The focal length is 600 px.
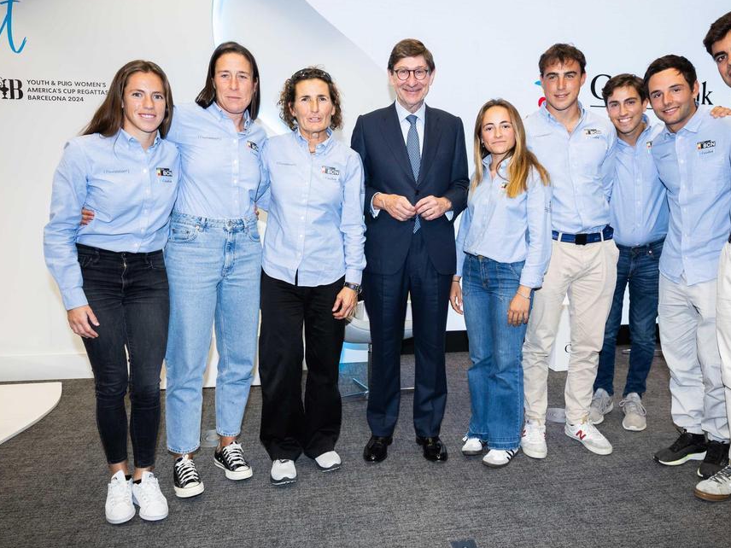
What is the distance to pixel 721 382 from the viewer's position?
2672 millimetres

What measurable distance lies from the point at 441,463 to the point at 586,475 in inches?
26.1

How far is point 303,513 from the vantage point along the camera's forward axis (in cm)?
244

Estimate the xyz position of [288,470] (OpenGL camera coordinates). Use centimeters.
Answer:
(-33, -86, -269)

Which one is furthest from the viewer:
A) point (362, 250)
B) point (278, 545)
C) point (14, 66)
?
point (14, 66)

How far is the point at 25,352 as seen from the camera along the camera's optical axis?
4.40 meters

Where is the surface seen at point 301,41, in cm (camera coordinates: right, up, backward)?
(-45, 168, -428)

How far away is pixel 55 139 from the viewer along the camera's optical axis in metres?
4.24

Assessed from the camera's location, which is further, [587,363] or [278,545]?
[587,363]

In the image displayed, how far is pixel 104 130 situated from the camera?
2247 millimetres

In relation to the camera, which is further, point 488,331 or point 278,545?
point 488,331

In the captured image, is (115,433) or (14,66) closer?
(115,433)

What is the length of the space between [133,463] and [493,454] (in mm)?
1663

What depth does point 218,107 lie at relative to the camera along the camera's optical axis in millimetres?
2489

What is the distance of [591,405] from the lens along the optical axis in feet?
11.0

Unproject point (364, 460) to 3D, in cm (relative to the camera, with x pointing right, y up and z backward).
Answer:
(0, -89, -290)

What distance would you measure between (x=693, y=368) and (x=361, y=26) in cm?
318

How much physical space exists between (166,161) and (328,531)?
5.04ft

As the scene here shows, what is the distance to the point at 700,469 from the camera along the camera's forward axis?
260 centimetres

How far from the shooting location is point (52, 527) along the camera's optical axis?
2.40 meters

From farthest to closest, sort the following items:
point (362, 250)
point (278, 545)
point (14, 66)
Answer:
point (14, 66) → point (362, 250) → point (278, 545)

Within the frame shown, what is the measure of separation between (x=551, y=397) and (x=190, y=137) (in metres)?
2.64

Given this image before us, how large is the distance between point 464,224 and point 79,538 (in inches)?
80.1
